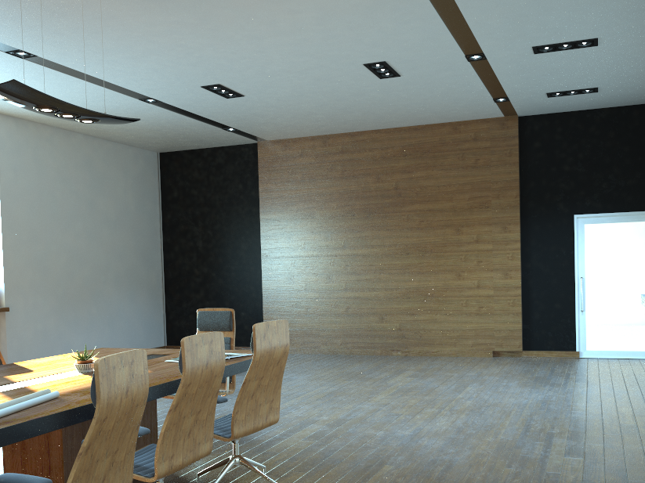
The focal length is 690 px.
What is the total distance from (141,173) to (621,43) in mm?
8362

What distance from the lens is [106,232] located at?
38.4 ft

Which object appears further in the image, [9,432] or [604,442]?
[604,442]

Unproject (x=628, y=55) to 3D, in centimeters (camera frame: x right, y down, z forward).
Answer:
(337, -205, 775)

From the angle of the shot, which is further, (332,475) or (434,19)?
(434,19)

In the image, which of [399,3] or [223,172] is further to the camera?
[223,172]

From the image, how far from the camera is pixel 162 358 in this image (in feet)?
17.6

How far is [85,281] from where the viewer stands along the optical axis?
1117 centimetres

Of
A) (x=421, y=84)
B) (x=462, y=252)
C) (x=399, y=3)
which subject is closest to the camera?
(x=399, y=3)

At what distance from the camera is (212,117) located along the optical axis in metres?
10.3

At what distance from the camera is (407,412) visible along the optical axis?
22.2 feet

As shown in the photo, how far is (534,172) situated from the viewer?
34.9ft

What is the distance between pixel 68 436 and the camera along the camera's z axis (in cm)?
425

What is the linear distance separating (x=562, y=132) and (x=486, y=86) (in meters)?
2.21

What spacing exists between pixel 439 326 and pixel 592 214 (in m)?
2.88

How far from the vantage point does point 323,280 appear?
38.7 feet

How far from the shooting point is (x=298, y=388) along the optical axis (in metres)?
8.39

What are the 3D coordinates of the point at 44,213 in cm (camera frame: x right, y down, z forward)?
(-411, -41, 1045)

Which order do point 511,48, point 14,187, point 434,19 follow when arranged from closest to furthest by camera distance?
point 434,19 → point 511,48 → point 14,187

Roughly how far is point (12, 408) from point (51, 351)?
757 cm

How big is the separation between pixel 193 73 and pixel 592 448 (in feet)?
18.8

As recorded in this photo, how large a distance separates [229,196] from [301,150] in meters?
1.62

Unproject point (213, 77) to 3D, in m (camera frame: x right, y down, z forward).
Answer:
(-1.26, -1.90, 8.29)
